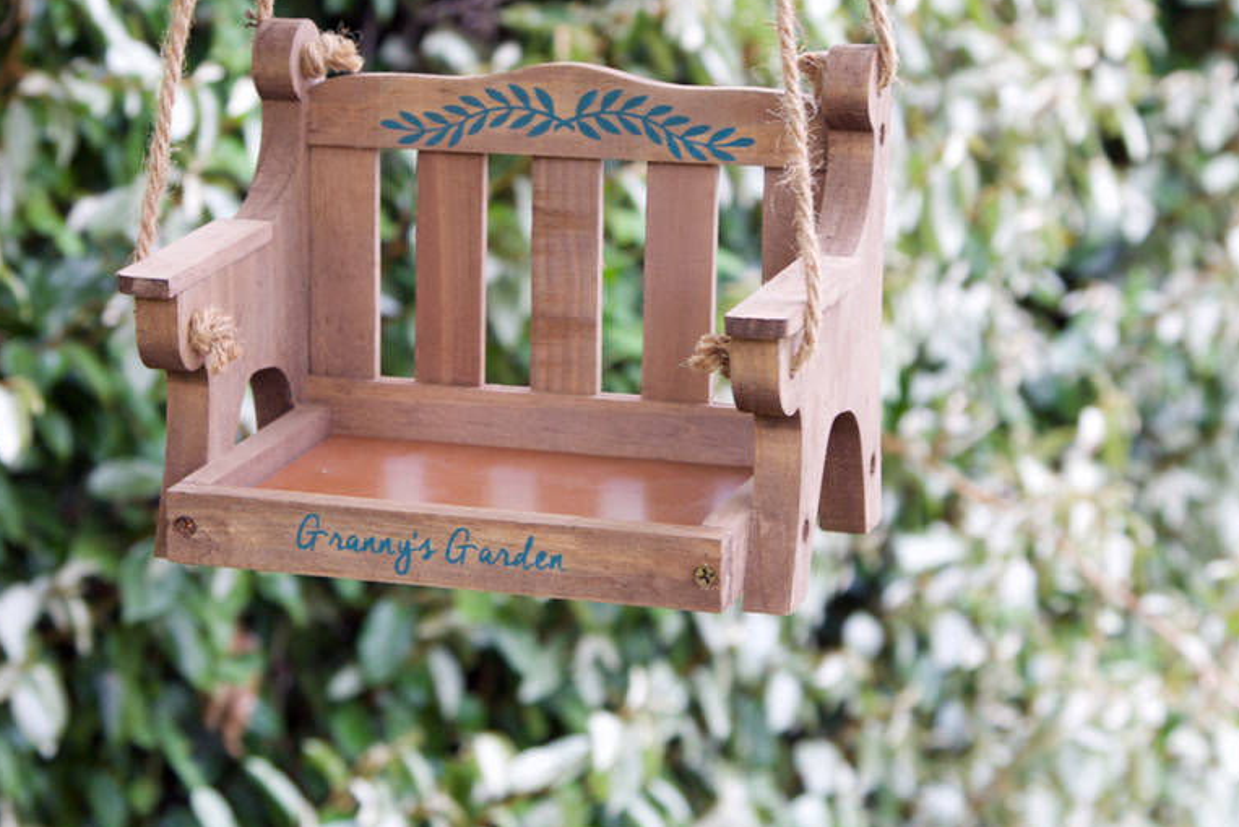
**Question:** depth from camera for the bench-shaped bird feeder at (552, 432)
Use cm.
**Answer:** Maybe 73.2 cm.

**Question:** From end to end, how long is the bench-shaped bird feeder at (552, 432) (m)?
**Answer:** Maybe 0.191 m.

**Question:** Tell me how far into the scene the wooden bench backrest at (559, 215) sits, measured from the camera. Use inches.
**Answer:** It's about 29.4 in away.

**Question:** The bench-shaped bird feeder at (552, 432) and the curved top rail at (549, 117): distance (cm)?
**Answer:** Looks like 8.5 cm.

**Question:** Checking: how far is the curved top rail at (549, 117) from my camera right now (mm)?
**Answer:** About 739 mm from the camera.

